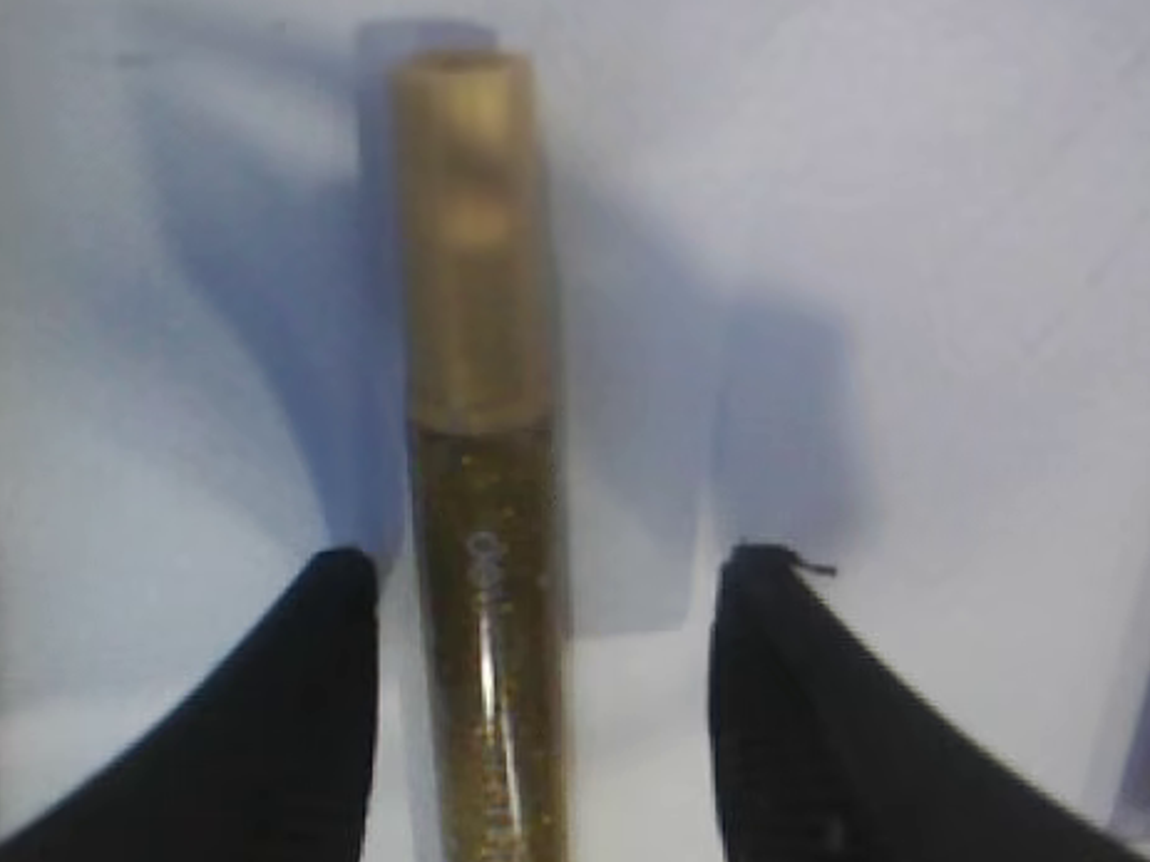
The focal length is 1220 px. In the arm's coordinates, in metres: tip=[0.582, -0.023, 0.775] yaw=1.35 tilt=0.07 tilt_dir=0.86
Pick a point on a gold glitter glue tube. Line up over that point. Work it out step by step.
Gold glitter glue tube: at (478, 503)
Where the gripper would land: (545, 634)
Offset right in the picture: about -0.007 m
Offset up in the picture: about 0.017 m
Picture right, in the arm's axes = (cos(yaw), sin(yaw)) = (cos(1.35), sin(1.35)) = (0.219, 0.976)
Picture up, in the arm's axes = (-sin(yaw), cos(yaw)) = (-0.976, 0.219)
Move = offset right * picture right + offset up * picture up = -0.007 * (0.219, 0.976) + 0.017 * (-0.976, 0.219) = (-0.018, -0.003) m
Target = tip + move = (0.582, -0.023) + (-0.018, -0.003) = (0.564, -0.026) m
Distance to move = sqrt((-0.018)^2 + (-0.003)^2) = 0.018 m
Lined up already (within 0.02 m)? 0.018 < 0.02, so yes
